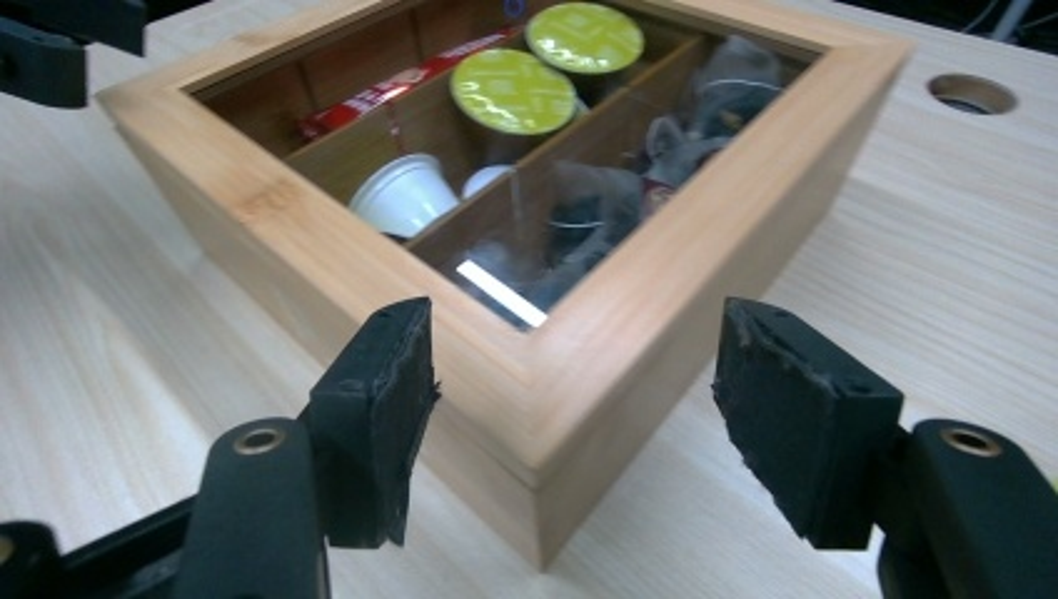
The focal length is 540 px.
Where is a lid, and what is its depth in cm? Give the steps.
Pixel: (582, 36)
Edge pixels: (527, 38), (642, 38)
Span in pixels = 642 - 527 = 115 px
Physical span ~ 5.4 cm
Distance = focal length * physical span / span in pixels = 540 * 5.4 / 115 = 25.4 cm
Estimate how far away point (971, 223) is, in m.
0.269
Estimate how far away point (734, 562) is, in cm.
17.4
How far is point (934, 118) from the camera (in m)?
0.327
